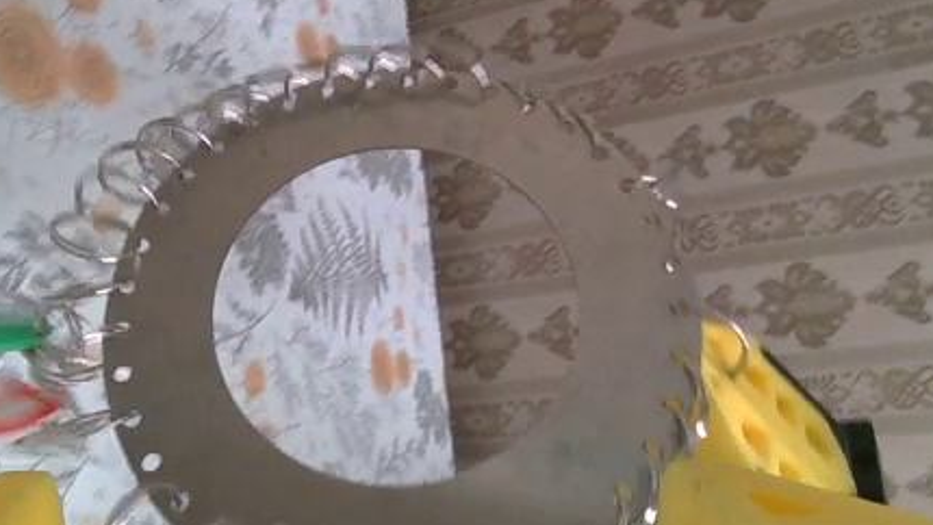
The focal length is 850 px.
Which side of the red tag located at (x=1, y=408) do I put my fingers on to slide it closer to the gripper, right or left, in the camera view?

left

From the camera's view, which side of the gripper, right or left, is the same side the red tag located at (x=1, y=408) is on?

left

